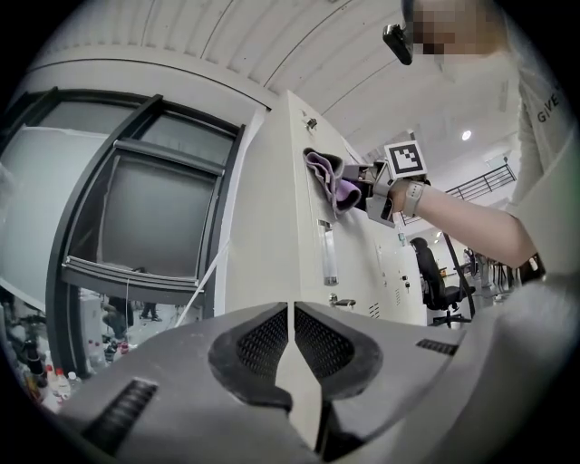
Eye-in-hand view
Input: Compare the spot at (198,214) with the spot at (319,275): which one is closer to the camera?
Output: spot at (319,275)
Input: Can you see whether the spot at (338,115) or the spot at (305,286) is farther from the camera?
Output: spot at (338,115)
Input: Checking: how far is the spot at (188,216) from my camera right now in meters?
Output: 0.782
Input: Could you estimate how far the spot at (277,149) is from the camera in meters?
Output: 0.325
